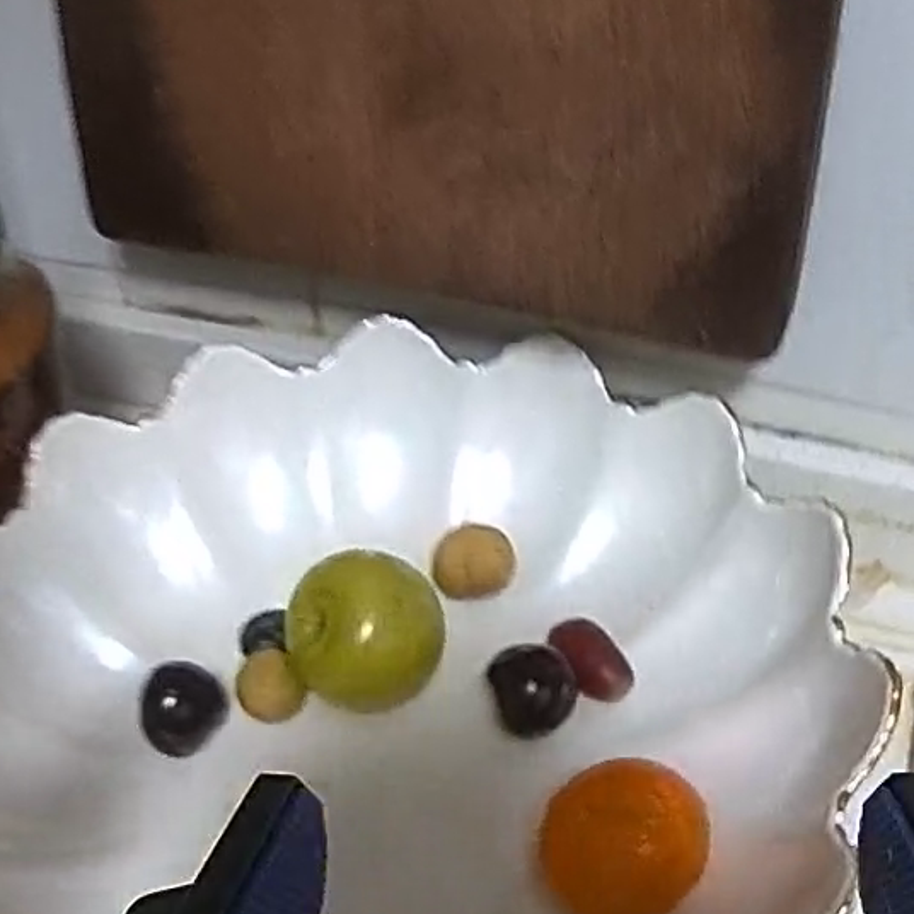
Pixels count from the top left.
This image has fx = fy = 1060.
Moving the green fruit near (364, 623) horizontally to reach the dark round fruit near (534, 684): right or left? Format: JSON -> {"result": "right"}
Is the green fruit near (364, 623) narrow enough to fit between the fingers when they open to 11 centimetres? Format: JSON -> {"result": true}
